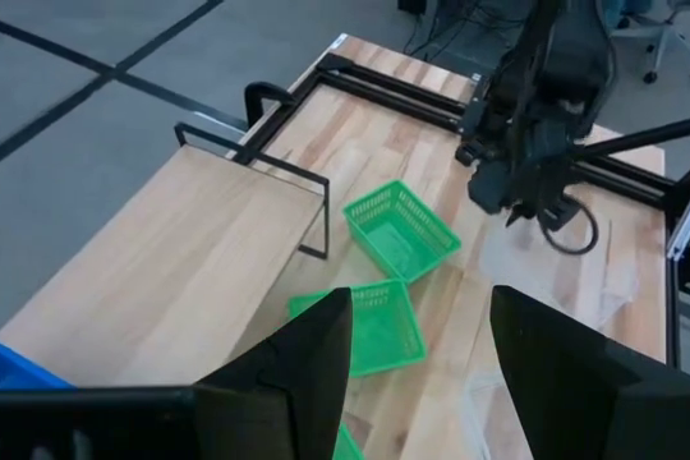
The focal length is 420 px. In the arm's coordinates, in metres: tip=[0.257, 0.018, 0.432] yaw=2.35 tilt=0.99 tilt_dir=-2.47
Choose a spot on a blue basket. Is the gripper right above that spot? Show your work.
Blue basket: at (3, 371)
Going straight down, the gripper lands: below the picture
Offset right in the picture ≈ -0.274 m
Offset up in the picture ≈ 0.058 m
Picture right, in the arm's axes = (cos(yaw), sin(yaw)) = (cos(2.35), sin(2.35)) = (-0.703, 0.711)
Picture up, in the arm's axes = (-sin(yaw), cos(yaw)) = (-0.711, -0.703)
Move = offset right × picture right + offset up × picture up = -0.274 × (-0.703, 0.711) + 0.058 × (-0.711, -0.703) = (0.151, -0.236) m
New position = tip + move = (0.257, 0.018) + (0.151, -0.236) = (0.408, -0.218) m
Distance to move = √(0.151² + (-0.236)²) = 0.280 m
Lined up (within 0.02 m)? 0.280 ≥ 0.02, so no
